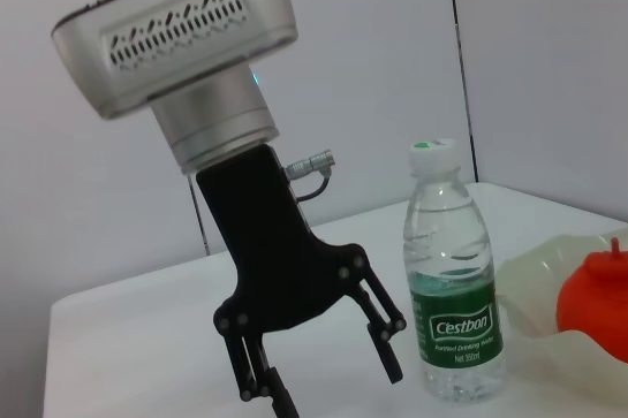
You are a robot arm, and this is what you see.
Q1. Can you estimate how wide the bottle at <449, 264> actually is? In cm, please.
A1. 5.7 cm

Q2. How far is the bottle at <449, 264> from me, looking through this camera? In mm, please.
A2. 451 mm

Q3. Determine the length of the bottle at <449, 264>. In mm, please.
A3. 179 mm

